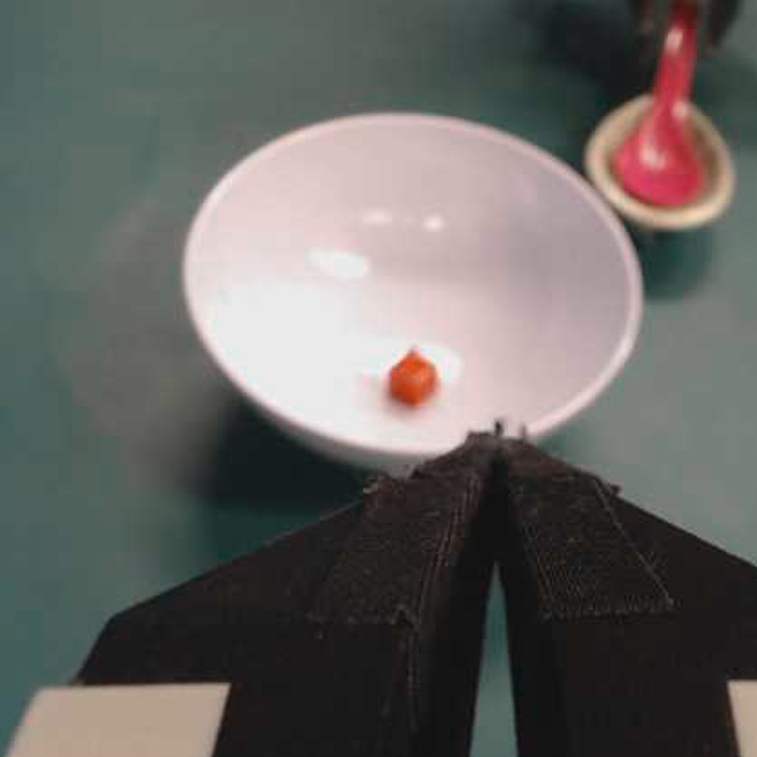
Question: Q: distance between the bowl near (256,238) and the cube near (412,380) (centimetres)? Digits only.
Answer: 5.5

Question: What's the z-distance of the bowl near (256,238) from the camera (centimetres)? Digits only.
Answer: 30.0

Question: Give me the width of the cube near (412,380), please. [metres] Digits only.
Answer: 0.014

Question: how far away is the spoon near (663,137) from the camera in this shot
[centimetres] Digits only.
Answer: 36.2

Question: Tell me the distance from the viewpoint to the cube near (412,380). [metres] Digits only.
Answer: 0.297

